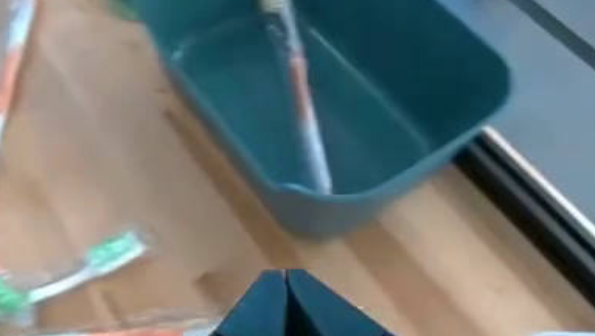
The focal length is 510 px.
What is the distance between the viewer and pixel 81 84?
0.337 m

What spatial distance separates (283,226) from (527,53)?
1562 millimetres

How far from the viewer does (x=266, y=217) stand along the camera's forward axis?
0.303m

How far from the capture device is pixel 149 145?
31.8 cm

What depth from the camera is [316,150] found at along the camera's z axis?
12.22 inches

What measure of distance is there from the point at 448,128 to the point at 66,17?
28.2 cm

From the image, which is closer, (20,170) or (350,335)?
(350,335)

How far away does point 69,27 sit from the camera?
0.362 metres

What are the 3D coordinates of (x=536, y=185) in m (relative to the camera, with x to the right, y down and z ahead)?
(0.142, 0.011, 0.319)

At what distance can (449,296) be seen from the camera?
292 mm

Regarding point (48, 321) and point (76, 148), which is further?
point (76, 148)

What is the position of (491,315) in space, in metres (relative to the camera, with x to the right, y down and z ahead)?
(0.108, 0.083, 0.290)

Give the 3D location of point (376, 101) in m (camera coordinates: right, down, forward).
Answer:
(0.052, -0.044, 0.351)

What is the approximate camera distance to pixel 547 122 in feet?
4.931

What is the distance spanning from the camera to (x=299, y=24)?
0.381 m

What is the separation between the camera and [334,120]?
341 millimetres

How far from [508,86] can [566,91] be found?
147.8 cm

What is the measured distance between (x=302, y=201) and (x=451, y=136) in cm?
12.3

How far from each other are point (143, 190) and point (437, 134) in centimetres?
18.6

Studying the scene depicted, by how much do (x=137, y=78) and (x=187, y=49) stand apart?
41mm

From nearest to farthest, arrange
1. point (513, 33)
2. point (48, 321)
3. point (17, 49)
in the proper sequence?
point (48, 321), point (17, 49), point (513, 33)

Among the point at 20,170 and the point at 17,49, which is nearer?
the point at 20,170

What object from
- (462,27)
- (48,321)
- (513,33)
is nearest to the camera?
(48,321)
